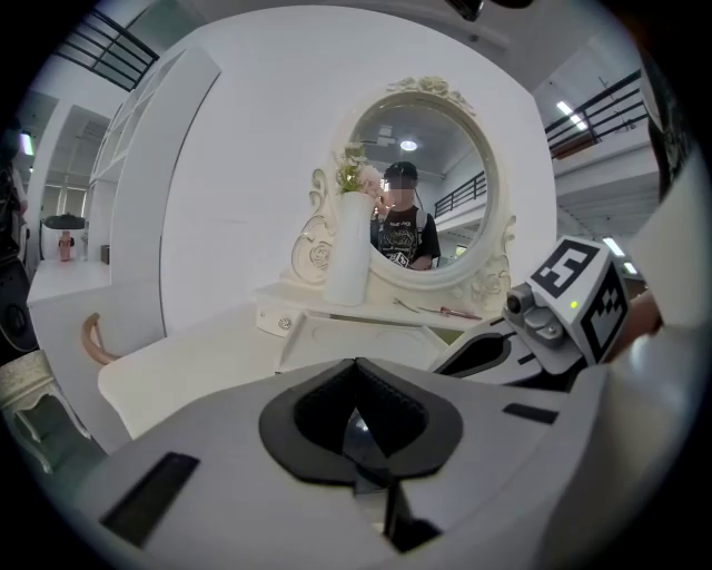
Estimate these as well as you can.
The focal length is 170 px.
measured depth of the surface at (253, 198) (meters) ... 0.433
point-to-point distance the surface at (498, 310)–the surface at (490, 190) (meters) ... 0.372
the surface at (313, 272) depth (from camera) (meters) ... 0.427
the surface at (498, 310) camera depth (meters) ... 0.421
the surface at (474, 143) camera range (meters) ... 0.387
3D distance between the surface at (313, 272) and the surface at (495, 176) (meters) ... 0.621
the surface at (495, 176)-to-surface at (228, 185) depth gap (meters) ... 0.058
